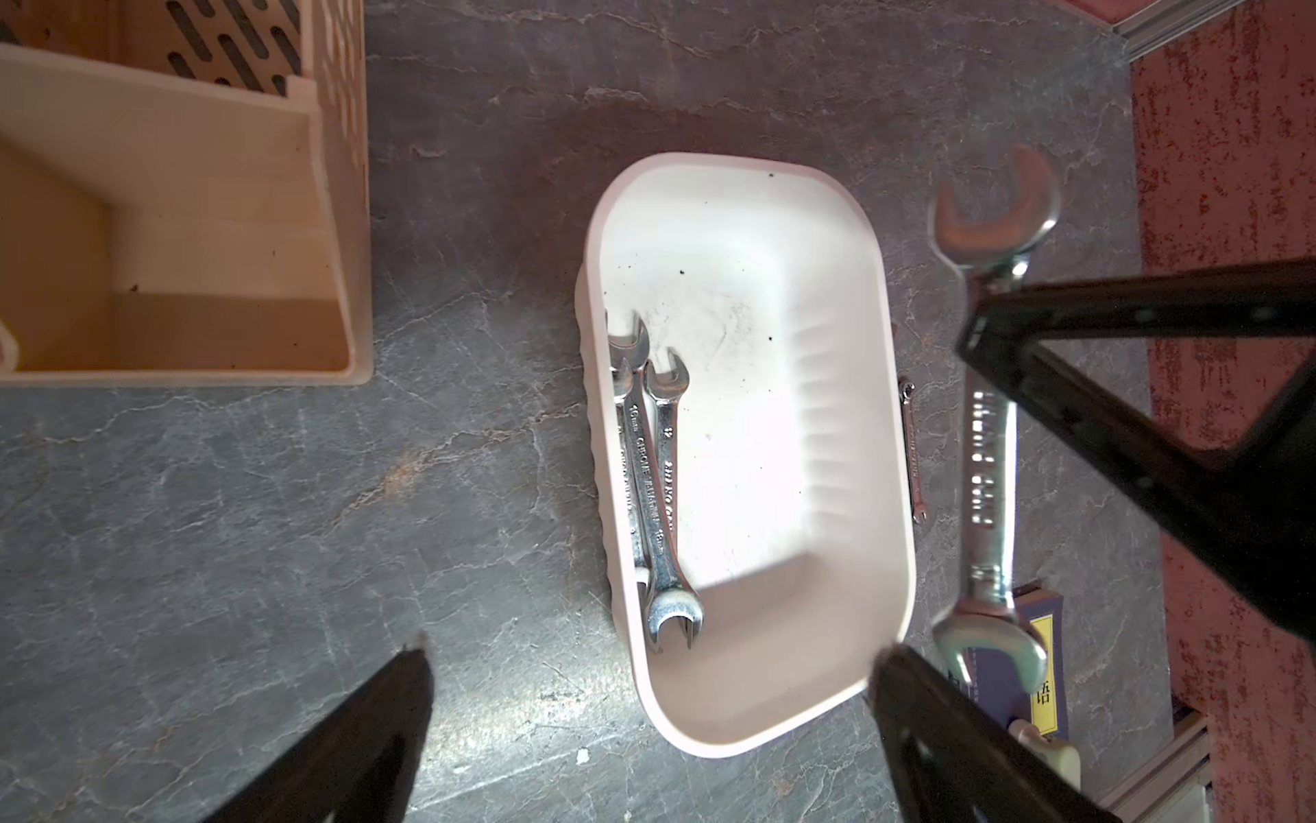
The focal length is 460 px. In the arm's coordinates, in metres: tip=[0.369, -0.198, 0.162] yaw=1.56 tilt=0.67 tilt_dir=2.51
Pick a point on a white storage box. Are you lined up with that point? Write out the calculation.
White storage box: at (733, 247)
Going straight down, the gripper lands at: (529, 533)
Error right in the picture ~ 0.119 m
Error up in the picture ~ 0.152 m
Picture right, in the arm's axes = (cos(yaw), sin(yaw)) = (cos(1.56), sin(1.56)) = (0.011, 1.000)
Picture up, in the arm's axes = (-sin(yaw), cos(yaw)) = (-1.000, 0.011)
Move = error right * picture right + error up * picture up = 0.119 * (0.011, 1.000) + 0.152 * (-1.000, 0.011) = (-0.151, 0.121) m
New position = tip + move = (0.369, -0.198) + (-0.151, 0.121) = (0.218, -0.077) m
Length of the move = sqrt((-0.151)**2 + 0.121**2) = 0.193 m
Lined up (within 0.02 m)? 0.193 >= 0.02, so no
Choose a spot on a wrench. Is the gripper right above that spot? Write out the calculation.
Wrench: at (674, 601)
Going straight down, the gripper lands at: (529, 533)
Error right in the picture ~ 0.072 m
Error up in the picture ~ -0.037 m
Picture right, in the arm's axes = (cos(yaw), sin(yaw)) = (cos(1.56), sin(1.56)) = (0.011, 1.000)
Picture up, in the arm's axes = (-sin(yaw), cos(yaw)) = (-1.000, 0.011)
Move = error right * picture right + error up * picture up = 0.072 * (0.011, 1.000) + (-0.037) * (-1.000, 0.011) = (0.038, 0.072) m
New position = tip + move = (0.369, -0.198) + (0.038, 0.072) = (0.407, -0.126) m
Length of the move = sqrt(0.038**2 + 0.072**2) = 0.081 m
Lined up (within 0.02 m)? 0.081 >= 0.02, so no
